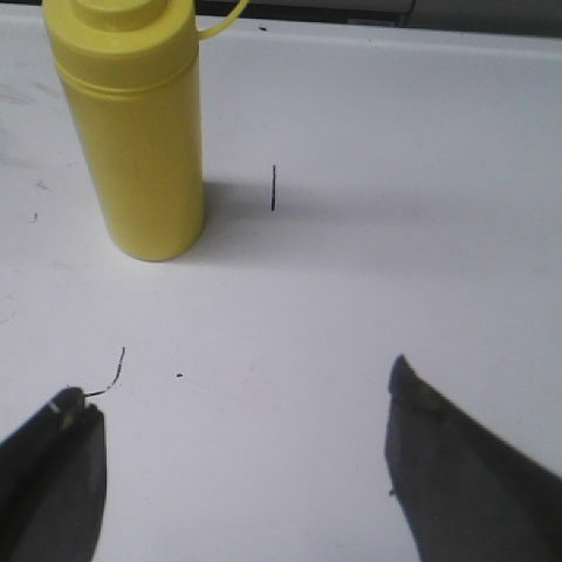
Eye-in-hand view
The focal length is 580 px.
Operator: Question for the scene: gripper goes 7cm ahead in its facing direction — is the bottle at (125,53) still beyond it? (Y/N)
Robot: Y
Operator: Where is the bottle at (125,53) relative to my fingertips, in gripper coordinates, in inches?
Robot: 1.7in left, 2.7in up, 5.4in forward
